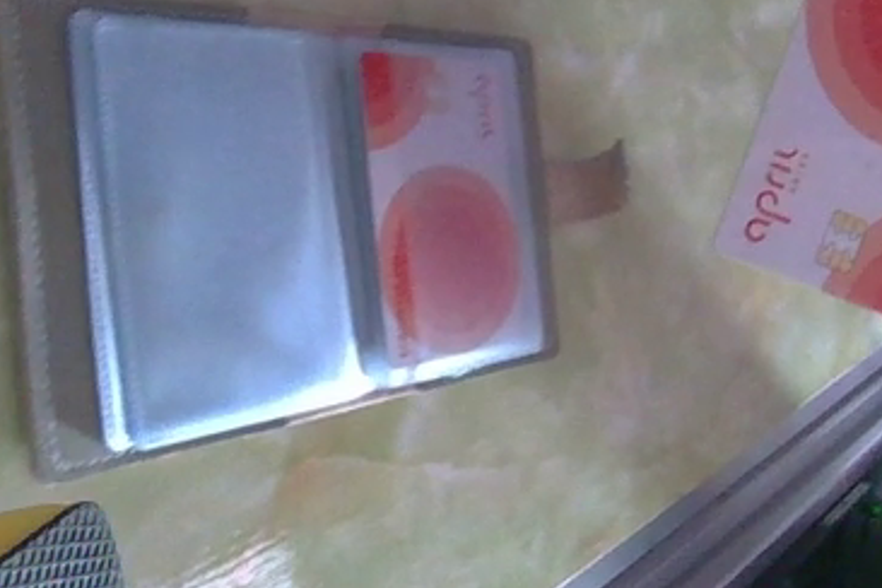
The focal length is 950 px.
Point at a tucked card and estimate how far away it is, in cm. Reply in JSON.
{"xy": [447, 239], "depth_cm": 27.0}
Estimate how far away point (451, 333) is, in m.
0.268
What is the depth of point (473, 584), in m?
0.275
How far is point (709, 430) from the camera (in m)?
0.370
